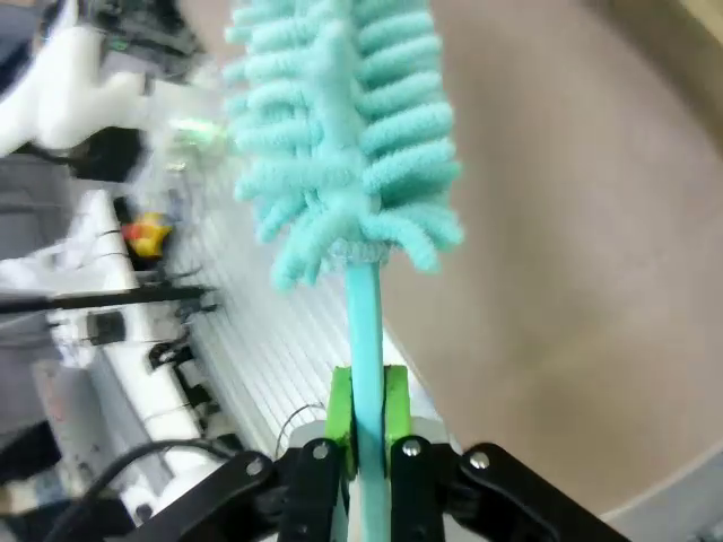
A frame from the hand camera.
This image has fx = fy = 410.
the spot at x=79, y=186 vs the spot at x=233, y=481, which is further away
the spot at x=79, y=186

the spot at x=28, y=403 vs the spot at x=580, y=80, which is further away
the spot at x=28, y=403

The spot at x=586, y=27 is how far from the camera? (Unit: mm) Roughly is fine.
about 330 mm

How far into the scene is the spot at x=635, y=334, counting from the camera? (Unit: mm) Roughly is fine.
about 330 mm

The spot at x=661, y=120 is how far from the camera? (Unit: mm) Roughly is fine.
about 303 mm

how far the spot at x=28, y=403 from the spot at x=79, y=186
(Unit: mm) Roughly is fine.
about 1800 mm

